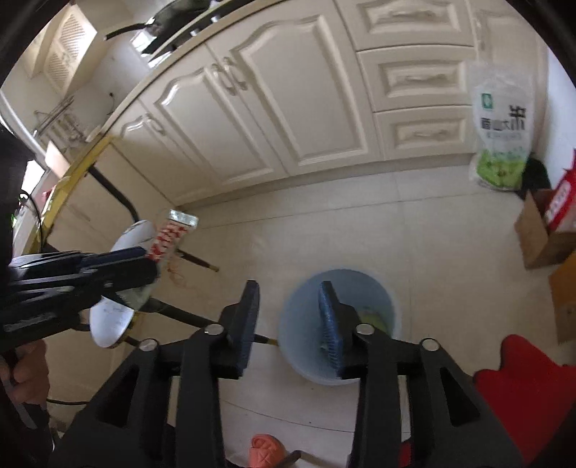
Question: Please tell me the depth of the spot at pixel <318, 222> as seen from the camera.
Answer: ~83.8 cm

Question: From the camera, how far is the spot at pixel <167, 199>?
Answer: ~117.5 cm

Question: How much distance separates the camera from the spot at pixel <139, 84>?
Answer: ~55.4 cm

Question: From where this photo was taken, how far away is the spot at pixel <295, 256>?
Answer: ~79.8 cm

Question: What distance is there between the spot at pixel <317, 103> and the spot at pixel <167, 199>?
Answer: ~100.3 cm

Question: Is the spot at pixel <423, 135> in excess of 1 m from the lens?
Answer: no

